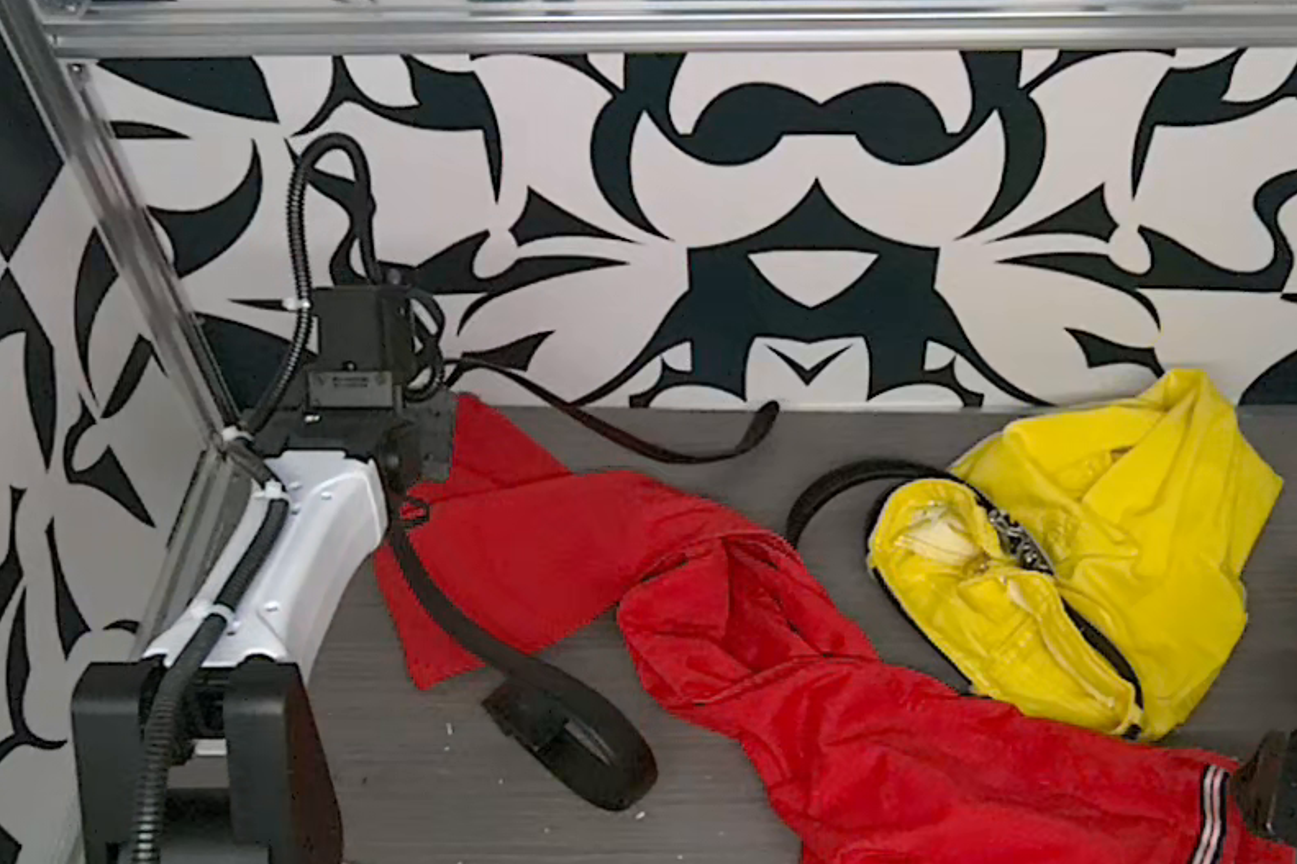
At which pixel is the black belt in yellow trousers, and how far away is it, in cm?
(812, 497), 113.2 cm
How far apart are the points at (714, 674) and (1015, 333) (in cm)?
47.3
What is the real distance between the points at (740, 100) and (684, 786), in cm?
54.7
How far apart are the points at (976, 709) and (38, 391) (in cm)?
79.6
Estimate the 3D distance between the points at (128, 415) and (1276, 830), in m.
0.979
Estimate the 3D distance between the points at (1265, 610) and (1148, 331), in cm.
29.9
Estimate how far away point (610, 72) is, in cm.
99.2
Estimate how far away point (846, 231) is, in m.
1.107
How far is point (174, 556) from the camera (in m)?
1.184
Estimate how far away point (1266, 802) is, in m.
0.728
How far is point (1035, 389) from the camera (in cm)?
126.3
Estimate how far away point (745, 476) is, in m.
1.199
